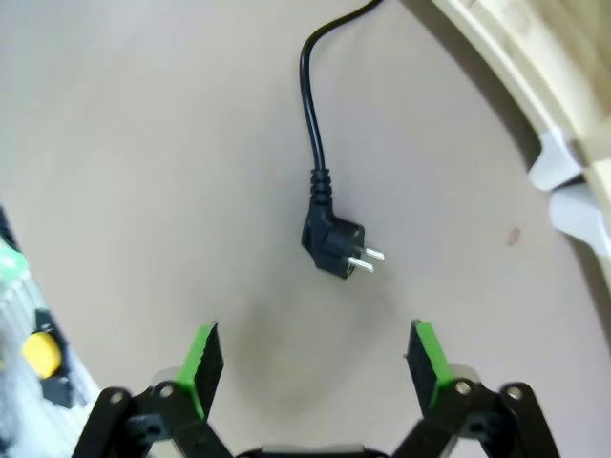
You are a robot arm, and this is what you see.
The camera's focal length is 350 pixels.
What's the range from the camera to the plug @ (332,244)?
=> It's 21.2 cm away.
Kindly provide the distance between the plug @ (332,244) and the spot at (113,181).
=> The distance is about 17.9 cm.
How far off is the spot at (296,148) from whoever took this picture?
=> It's about 24.1 cm away.
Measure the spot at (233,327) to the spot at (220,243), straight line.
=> I get 6.2 cm.
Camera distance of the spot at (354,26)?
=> Estimated at 23.8 cm.
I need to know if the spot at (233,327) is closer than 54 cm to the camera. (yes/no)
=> Yes.
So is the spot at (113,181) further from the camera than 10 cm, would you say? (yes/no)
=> Yes.
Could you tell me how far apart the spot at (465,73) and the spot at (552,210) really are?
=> Roughly 13.2 cm.
